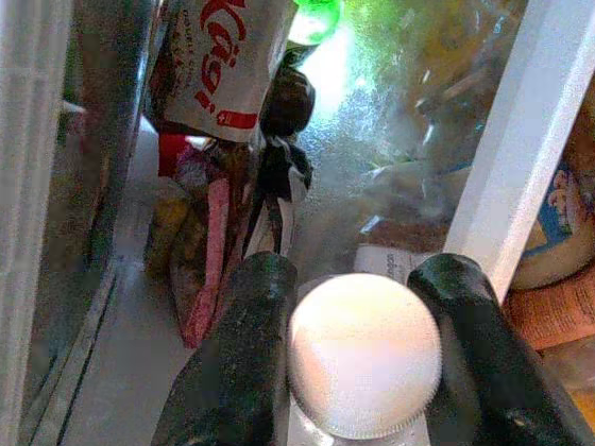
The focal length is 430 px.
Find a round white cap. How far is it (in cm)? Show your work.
Pixel: (364, 349)
Edges: (364, 274), (364, 438)
Size in pixels = 438 - 274 = 164 px
True size ~ 2.9 cm
Distance = focal length * true size / size in pixels = 430 * 2.9 / 164 = 7.6 cm
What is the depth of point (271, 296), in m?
0.08
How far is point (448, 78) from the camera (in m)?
0.27
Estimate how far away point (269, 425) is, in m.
0.06
